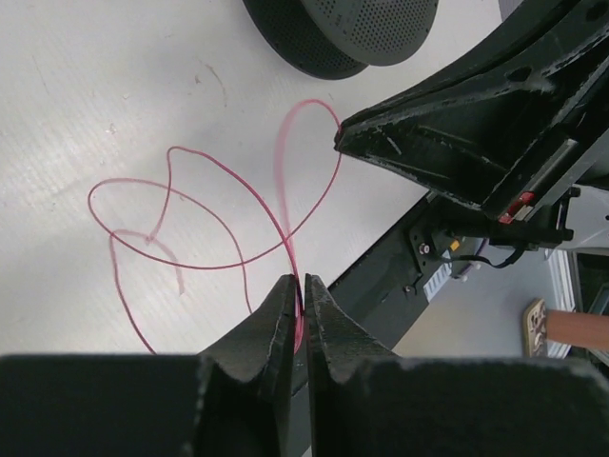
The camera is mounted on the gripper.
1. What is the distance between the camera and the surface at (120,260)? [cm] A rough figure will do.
The surface at (120,260) sits about 30 cm away.
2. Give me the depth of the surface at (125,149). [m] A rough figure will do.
Somewhere near 0.29 m.
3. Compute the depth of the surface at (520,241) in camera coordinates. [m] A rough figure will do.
0.48 m.
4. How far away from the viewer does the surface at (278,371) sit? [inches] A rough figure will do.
Depth: 3 in.
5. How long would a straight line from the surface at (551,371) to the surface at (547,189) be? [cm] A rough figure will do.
roughly 19 cm
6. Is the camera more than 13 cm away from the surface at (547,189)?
yes
